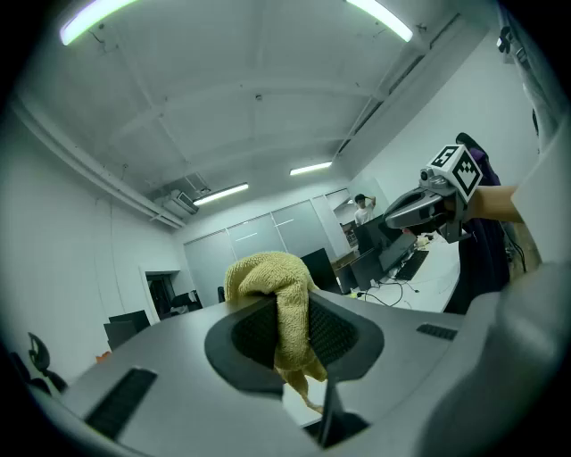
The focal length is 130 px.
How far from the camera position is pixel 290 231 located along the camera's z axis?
3.35 meters

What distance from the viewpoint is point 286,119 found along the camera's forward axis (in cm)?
229.4

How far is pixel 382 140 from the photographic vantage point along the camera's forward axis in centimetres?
262.3

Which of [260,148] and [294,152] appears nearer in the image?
[260,148]

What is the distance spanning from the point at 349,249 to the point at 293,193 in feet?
7.19

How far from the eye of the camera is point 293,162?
378.9 centimetres

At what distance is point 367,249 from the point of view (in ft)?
3.77

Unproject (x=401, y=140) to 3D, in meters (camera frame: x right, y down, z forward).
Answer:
(2.570, -1.906, 2.168)

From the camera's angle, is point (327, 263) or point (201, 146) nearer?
point (327, 263)

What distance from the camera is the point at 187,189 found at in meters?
2.76

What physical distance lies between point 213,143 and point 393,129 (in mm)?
3921

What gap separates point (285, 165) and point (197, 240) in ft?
10.34

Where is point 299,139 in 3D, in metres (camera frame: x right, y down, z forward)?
(0.280, -2.006, 2.831)

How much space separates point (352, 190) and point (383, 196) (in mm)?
1059

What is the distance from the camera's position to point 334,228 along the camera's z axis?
3590 mm

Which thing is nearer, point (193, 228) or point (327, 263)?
point (327, 263)

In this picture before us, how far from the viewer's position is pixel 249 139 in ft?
8.08
